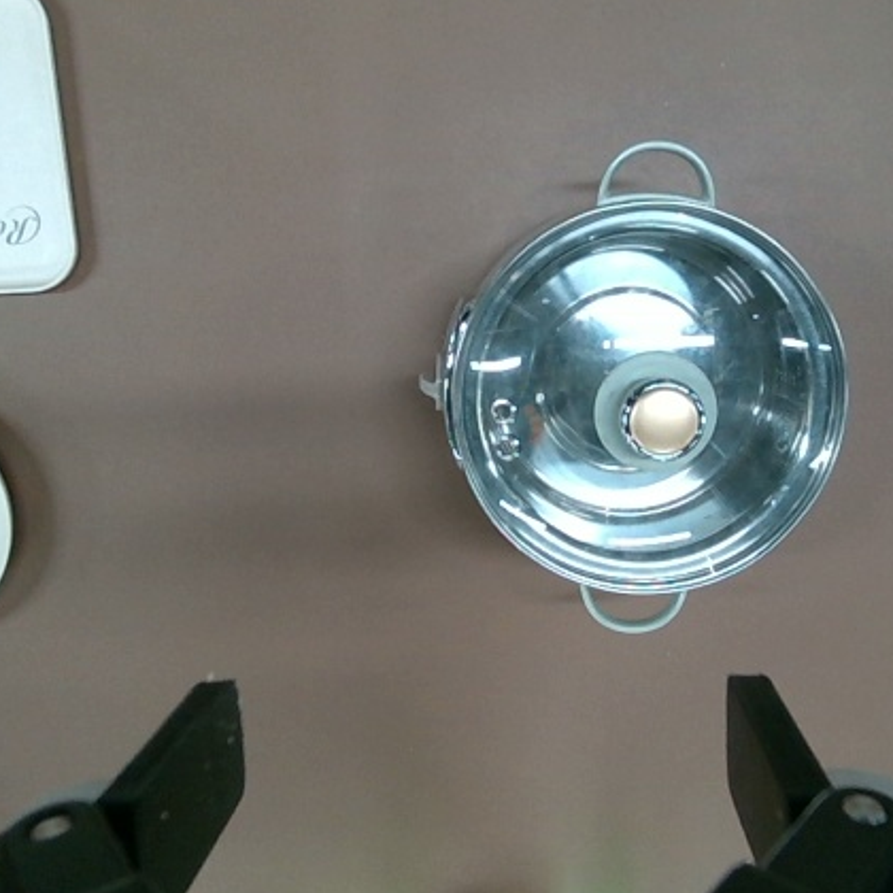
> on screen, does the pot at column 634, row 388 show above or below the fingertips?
above
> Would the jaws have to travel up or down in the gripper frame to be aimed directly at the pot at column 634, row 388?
up
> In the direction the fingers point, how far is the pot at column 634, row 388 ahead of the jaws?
0.30 m
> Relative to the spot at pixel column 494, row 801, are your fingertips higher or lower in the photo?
higher
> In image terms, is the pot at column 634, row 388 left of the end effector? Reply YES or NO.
NO
